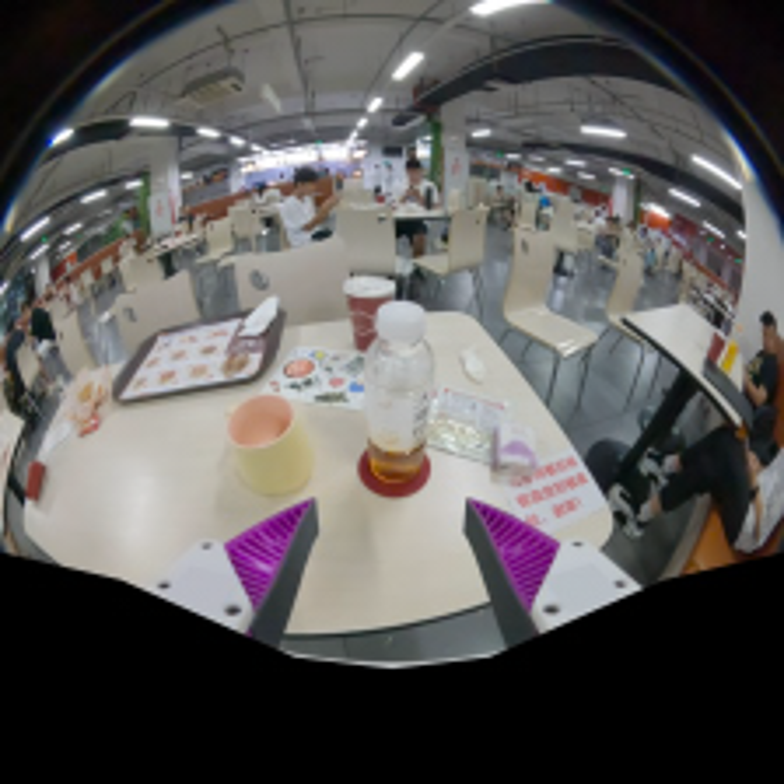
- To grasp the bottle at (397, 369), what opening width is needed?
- about 0.053 metres
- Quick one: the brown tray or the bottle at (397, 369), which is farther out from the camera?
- the brown tray
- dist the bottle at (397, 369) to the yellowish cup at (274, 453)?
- about 0.154 metres
